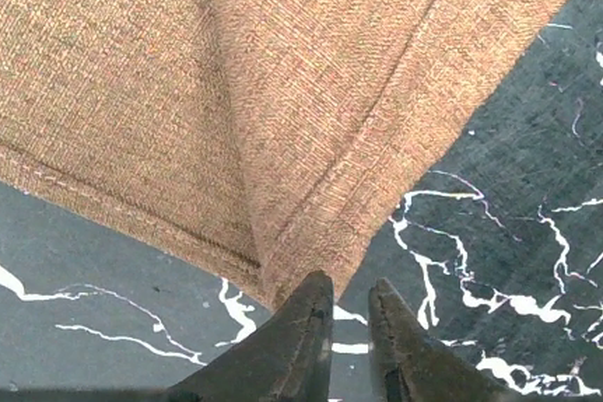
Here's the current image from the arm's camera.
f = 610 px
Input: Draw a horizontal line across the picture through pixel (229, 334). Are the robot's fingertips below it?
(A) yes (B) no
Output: B
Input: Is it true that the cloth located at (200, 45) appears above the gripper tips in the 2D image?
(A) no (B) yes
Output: B
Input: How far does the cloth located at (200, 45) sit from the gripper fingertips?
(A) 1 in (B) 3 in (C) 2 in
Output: B
